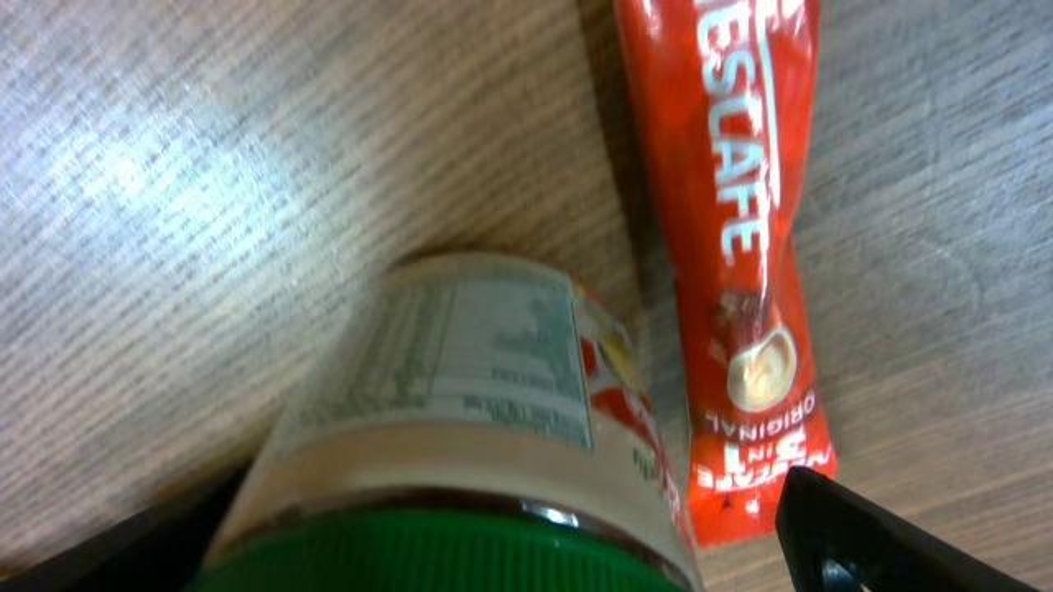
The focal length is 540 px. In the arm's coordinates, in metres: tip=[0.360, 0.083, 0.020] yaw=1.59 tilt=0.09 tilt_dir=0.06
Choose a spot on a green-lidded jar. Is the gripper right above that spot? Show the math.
Green-lidded jar: at (463, 471)
Going straight down, the gripper lands at: (521, 374)
Gap right in the image ~ -0.005 m
Gap up in the image ~ 0.031 m, after correcting for the viewing angle (in raw pixels, the point is below the landing spot)
Image right, in the arm's axes = (cos(yaw), sin(yaw)) = (cos(1.59), sin(1.59)) = (-0.019, 1.000)
Image up, in the arm's axes = (-sin(yaw), cos(yaw)) = (-1.000, -0.019)
Move = gap right * image right + gap up * image up = -0.005 * (-0.019, 1.000) + 0.031 * (-1.000, -0.019) = (-0.031, -0.006) m
New position = tip + move = (0.360, 0.083) + (-0.031, -0.006) = (0.329, 0.077) m
Length of the move = sqrt((-0.031)**2 + (-0.006)**2) = 0.032 m
Lined up (within 0.02 m)? 0.032 >= 0.02, so no
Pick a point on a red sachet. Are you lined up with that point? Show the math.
Red sachet: at (721, 55)
Going straight down, the gripper lands at: (521, 374)
Gap right in the image ~ 0.029 m
Gap up in the image ~ 0.069 m
Image right, in the arm's axes = (cos(yaw), sin(yaw)) = (cos(1.59), sin(1.59)) = (-0.019, 1.000)
Image up, in the arm's axes = (-sin(yaw), cos(yaw)) = (-1.000, -0.019)
Move = gap right * image right + gap up * image up = 0.029 * (-0.019, 1.000) + 0.069 * (-1.000, -0.019) = (-0.070, 0.028) m
New position = tip + move = (0.360, 0.083) + (-0.070, 0.028) = (0.290, 0.111) m
Length of the move = sqrt((-0.070)**2 + 0.028**2) = 0.075 m
Lined up (within 0.02 m)? 0.075 >= 0.02, so no
